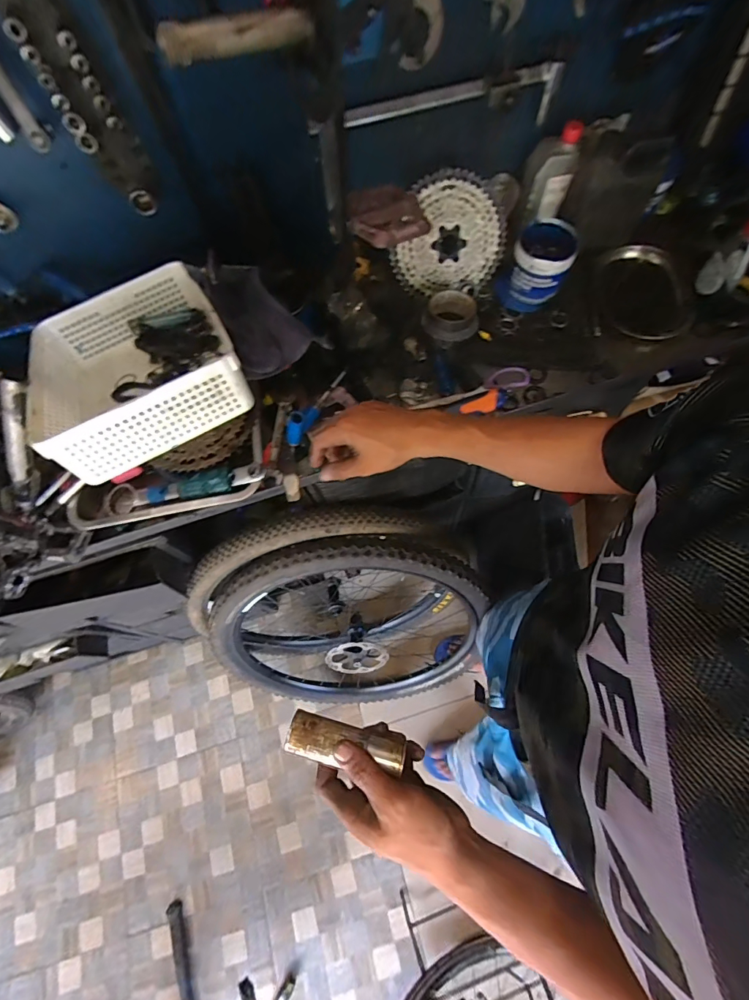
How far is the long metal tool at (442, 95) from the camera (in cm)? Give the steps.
Opposite edges: (344, 125), (563, 74)
True span across the view ≈ 35.0 cm
Span in pixels = √((563 − 344)² + (125 − 74)²) = 225 px
Focal length ≈ 420 px
Depth = focal length × true span ÷ span in pixels = 420 × 35.0 ÷ 225 = 65.3 cm
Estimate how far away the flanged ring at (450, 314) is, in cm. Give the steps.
Opposite edges: (422, 317), (478, 317)
True span across the view ≈ 10.3 cm
Span in pixels = 478 − 422 = 56 px
Depth = focal length × true span ÷ span in pixels = 420 × 10.3 ÷ 56 = 77.2 cm
